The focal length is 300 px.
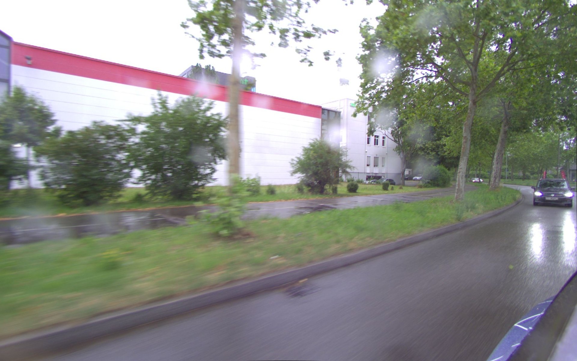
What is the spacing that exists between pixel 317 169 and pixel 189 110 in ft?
28.8

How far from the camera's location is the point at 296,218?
9.36 m

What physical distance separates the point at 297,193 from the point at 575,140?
78528 millimetres

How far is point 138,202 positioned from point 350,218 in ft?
26.1

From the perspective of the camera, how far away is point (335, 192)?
20460mm

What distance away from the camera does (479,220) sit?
1095 centimetres

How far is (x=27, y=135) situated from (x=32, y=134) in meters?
1.69

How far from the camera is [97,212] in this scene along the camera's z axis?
31.8ft

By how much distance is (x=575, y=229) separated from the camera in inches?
358

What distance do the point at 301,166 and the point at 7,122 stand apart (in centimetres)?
1508

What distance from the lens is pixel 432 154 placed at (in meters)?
51.5

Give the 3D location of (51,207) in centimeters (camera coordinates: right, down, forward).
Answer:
(-748, 93, 958)

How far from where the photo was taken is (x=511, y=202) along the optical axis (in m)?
17.2

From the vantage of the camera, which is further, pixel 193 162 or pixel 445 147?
pixel 445 147

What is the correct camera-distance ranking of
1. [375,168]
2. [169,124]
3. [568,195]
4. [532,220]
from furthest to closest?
1. [375,168]
2. [568,195]
3. [169,124]
4. [532,220]

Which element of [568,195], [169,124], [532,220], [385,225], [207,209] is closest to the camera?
[207,209]

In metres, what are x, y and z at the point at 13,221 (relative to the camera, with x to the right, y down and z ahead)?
(-7.67, 1.22, 8.45)

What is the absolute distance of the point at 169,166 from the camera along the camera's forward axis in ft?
41.7

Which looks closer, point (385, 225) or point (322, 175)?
point (385, 225)

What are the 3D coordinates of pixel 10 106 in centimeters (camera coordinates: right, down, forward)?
(-1316, -324, 1435)

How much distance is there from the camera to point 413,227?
795 cm

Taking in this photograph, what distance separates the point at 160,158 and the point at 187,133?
1.44 m

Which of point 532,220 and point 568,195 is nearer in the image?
point 532,220
